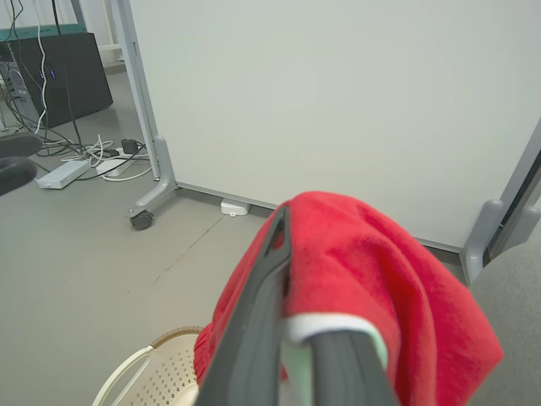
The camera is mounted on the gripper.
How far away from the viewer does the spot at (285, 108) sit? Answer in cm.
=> The spot at (285, 108) sits about 67.7 cm away.
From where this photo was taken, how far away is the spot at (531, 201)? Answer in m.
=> Roughly 0.546 m.
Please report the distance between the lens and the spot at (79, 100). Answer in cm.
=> It's about 177.2 cm away.
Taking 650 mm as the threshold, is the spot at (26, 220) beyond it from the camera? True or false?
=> True.
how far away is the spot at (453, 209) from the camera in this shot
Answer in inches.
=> Roughly 24.9 in.
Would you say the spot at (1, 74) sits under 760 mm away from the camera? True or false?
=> False.
